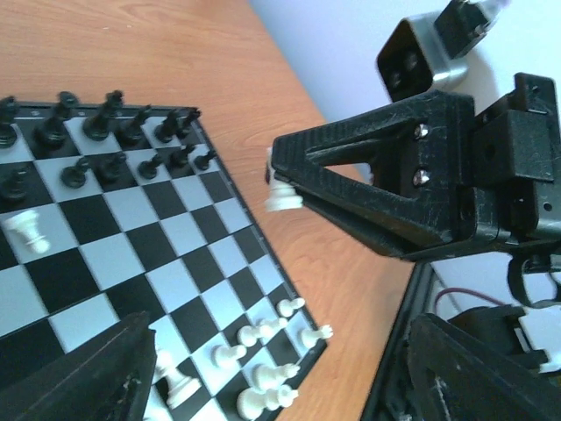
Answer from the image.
<question>Which way and how far, horizontally and vertically, to line the fingers up with the white pawn at <310, 337>?</question>
<answer>Approximately 2.7 cm right and 16.6 cm down.</answer>
<question>How much should the hand move in the plane normal to the approach direction to point right at the cream-white pawn at <254, 403>?</question>
<answer>Just 1.8 cm left and 14.6 cm down.</answer>
<question>What's the approach distance from the fingertips to the board at <172, 246>?</question>
<answer>About 15.4 cm, forward only.</answer>
<question>From the tips of the fingers, how far forward along the approach axis is the white pawn at <310, 337>?</question>
<answer>Approx. 16.7 cm.</answer>
